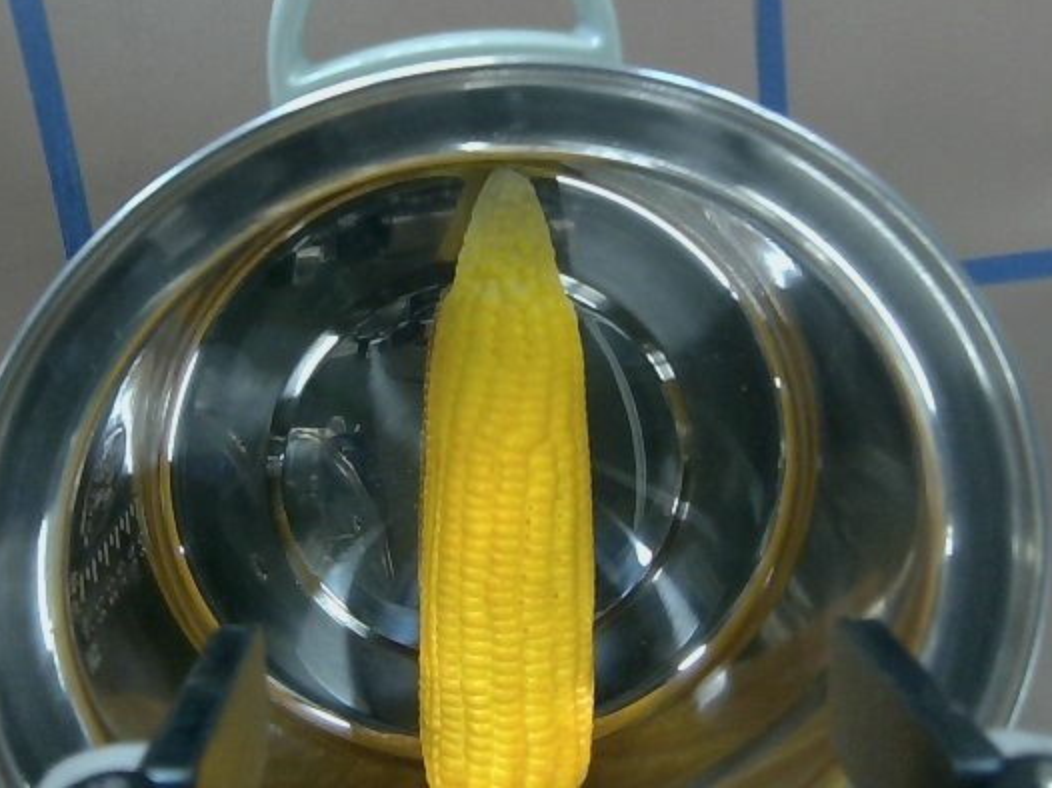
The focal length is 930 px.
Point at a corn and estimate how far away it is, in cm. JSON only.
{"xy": [509, 557], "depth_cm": 23.5}
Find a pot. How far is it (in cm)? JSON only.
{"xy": [193, 453], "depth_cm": 25.7}
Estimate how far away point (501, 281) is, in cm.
22.8
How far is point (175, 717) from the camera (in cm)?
11.8
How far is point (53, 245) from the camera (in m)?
0.302
